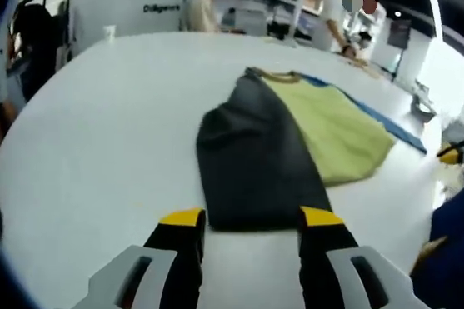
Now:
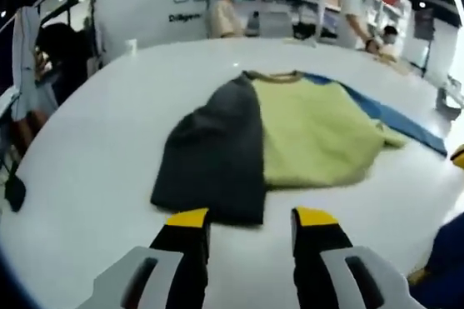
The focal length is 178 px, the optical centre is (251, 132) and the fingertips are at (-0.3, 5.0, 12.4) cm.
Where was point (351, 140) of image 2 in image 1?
[367, 139]
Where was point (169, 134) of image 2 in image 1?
[197, 133]
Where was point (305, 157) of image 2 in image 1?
[334, 156]
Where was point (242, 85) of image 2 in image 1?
[258, 82]
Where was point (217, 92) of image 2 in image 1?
[236, 88]
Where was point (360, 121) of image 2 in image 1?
[366, 122]
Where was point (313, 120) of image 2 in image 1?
[327, 120]
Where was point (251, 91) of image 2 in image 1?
[269, 89]
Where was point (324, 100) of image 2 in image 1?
[326, 101]
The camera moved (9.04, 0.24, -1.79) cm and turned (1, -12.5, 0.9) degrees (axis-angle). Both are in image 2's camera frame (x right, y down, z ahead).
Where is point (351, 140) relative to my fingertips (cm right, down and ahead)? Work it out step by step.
Same point in image 1: (367, 139)
Lens distortion: too large to triangulate
Estimated depth ≈ 19.8 cm
Right of the camera ≈ 12.7 cm
Down from the camera ≈ 1.0 cm
Offset = (right, down, depth) - fingertips = (12.7, 1.0, 19.8) - (-0.3, 5.0, 12.4) = (13.0, -4.0, 7.4) cm
Would closing now pinch that exact spot? no
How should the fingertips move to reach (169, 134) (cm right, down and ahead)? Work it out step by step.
Same point in image 1: (197, 133)
Lens distortion: small
Without the rotation = (197, 133) rotated by (-1, 12.5, -0.9) degrees = (237, 137)
Parallax in x = 237 - 169 = 68 px
Pixels from centre = 237 - 251 = -14 px
Depth = (focal length × move right - pixels from centre × move ahead) / parallax = (178 × 9.04 - (-14) × (-1.79)) / 68 = (1609.12 - 25.06) / 68 = 1584.06 / 68 = 23.3 cm
Right of the camera ≈ -11.5 cm
Down from the camera ≈ 0.3 cm
Offset = (right, down, depth) - fingertips = (-11.5, 0.3, 23.3) - (-0.3, 5.0, 12.4) = (-11.2, -4.7, 10.9) cm
Would closing now pinch that exact spot? no
